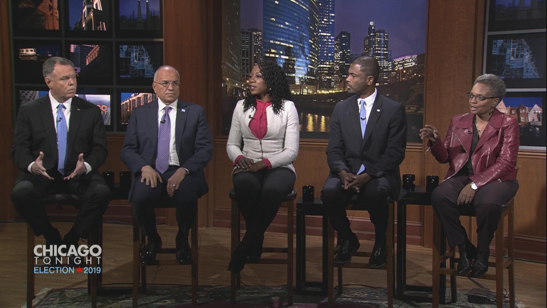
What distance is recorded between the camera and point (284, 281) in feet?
13.0

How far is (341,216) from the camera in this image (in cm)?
339

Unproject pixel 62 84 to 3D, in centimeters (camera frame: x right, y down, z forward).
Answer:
(-145, -47, 362)

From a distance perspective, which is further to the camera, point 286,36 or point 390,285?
point 286,36

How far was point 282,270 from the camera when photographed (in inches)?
167

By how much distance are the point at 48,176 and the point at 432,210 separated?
3.29 metres

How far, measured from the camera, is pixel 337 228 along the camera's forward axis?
3.39 meters

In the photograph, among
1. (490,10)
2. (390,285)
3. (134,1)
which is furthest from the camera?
(134,1)

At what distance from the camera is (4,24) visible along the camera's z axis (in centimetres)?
558

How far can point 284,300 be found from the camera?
11.5 ft

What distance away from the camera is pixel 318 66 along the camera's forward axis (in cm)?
539

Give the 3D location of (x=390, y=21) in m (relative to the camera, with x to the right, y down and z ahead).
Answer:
(1.12, -1.27, 5.07)

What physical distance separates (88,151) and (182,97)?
1.85 metres

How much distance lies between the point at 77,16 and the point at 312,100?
2.68 m

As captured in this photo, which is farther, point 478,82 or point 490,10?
point 490,10

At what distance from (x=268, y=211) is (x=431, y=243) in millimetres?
2135

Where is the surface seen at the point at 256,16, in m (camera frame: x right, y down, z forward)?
(-0.17, -1.41, 5.42)

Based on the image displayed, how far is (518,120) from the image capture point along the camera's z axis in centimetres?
458

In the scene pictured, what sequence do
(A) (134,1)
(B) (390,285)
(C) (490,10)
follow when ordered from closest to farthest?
(B) (390,285) < (C) (490,10) < (A) (134,1)

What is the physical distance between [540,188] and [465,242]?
63.4 inches

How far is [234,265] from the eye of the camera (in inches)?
135

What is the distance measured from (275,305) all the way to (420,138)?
237 centimetres

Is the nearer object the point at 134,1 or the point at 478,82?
the point at 478,82
